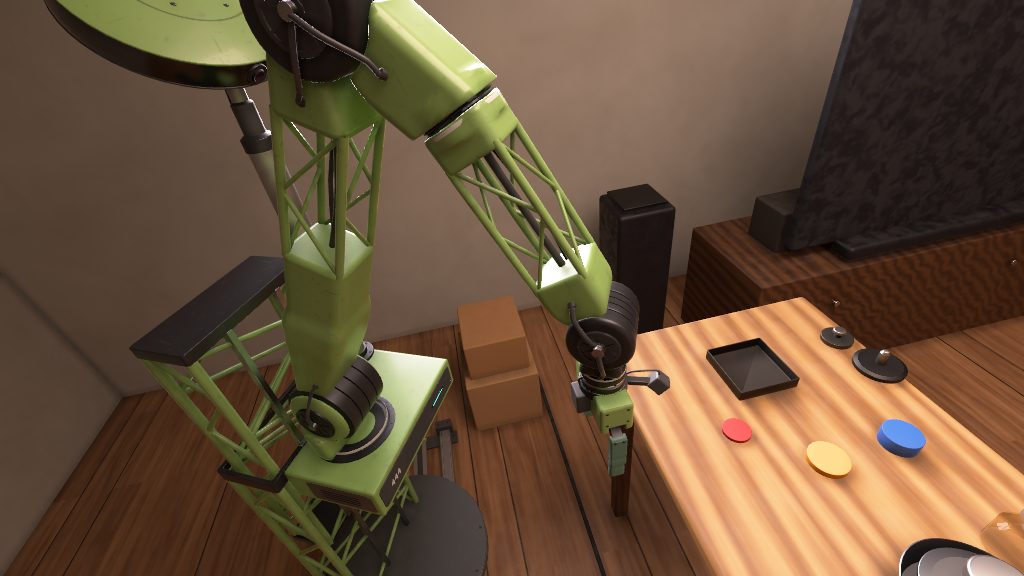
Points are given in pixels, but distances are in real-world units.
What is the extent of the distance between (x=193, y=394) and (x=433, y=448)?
142.4 centimetres

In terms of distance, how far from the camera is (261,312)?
89.35 inches

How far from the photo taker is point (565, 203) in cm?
52.2

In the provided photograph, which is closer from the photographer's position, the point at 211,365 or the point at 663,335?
the point at 663,335

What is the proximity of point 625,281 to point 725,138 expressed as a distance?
913 mm

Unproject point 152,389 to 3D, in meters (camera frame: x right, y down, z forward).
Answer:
(-1.945, 0.549, 2.406)

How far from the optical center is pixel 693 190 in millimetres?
2359

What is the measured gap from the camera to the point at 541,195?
220.3 cm

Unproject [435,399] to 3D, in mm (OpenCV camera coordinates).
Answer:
(-177, 258, 1031)

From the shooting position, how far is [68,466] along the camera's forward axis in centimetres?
202.5

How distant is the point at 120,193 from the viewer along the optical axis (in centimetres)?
182.9

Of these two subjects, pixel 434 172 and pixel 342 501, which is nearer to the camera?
pixel 342 501

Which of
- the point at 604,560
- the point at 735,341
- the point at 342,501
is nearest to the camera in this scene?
the point at 342,501

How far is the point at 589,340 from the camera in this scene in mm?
533

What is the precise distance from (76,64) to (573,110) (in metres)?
1.861

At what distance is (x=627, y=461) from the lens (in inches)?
54.62

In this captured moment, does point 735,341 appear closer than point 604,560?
Yes

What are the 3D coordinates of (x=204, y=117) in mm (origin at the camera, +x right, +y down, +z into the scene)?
(-1199, -665, 1734)

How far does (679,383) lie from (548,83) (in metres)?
1.424

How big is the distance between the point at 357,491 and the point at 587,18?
1857mm

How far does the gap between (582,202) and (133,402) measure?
2.587 meters

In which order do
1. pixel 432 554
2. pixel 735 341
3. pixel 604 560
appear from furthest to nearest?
1. pixel 604 560
2. pixel 432 554
3. pixel 735 341

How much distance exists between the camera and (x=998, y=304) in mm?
2015
